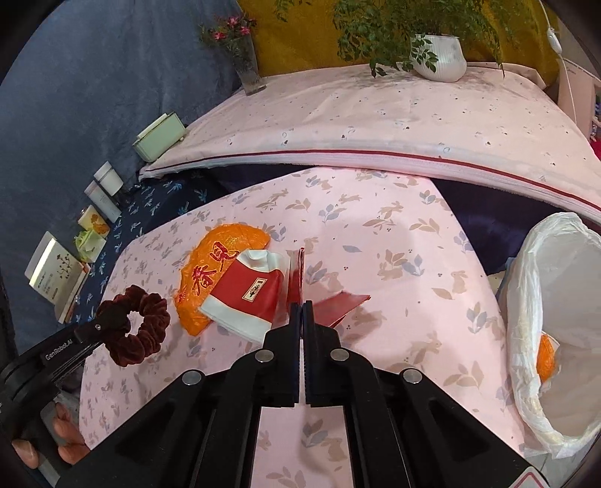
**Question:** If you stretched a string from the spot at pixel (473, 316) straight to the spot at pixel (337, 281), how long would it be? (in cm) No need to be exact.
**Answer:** From the spot at pixel (473, 316) to the spot at pixel (337, 281) it is 13 centimeters.

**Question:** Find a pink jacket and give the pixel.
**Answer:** I can't tell, because I don't see any pink jacket.

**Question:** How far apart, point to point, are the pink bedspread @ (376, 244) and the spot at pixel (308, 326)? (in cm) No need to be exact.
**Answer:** Between the pink bedspread @ (376, 244) and the spot at pixel (308, 326), the distance is 16 centimeters.

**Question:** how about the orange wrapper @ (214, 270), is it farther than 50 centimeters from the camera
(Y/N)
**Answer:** N

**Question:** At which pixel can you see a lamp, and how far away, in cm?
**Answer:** I can't spot any lamp.

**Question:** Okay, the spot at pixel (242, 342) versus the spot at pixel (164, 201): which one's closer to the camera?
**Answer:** From the camera's viewpoint, the closer of the spot at pixel (242, 342) and the spot at pixel (164, 201) is the spot at pixel (242, 342).

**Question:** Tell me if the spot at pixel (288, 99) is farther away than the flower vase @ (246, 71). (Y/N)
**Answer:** N

